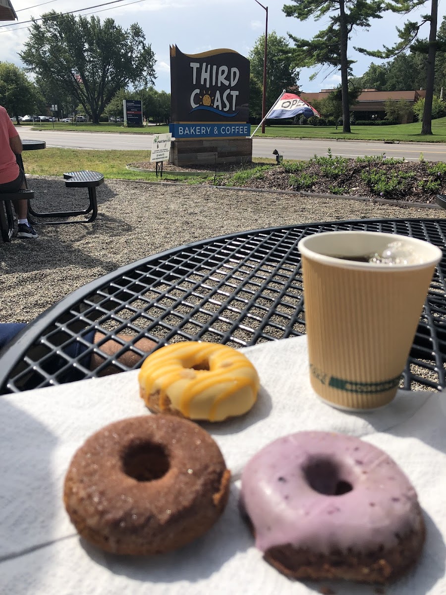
Work out how long the yellow drizzle donut at pixel (198, 381) is. In inches, please.
2.8
Can the hand, opened 1.5 inches, get around the cinnamon sugar donut at pixel (145, 485)? Return a boolean.
False
Please estimate the real-world length of the paper coffee cup at pixel (362, 313), taking its longest visible dimension. In inches, please.
3.9
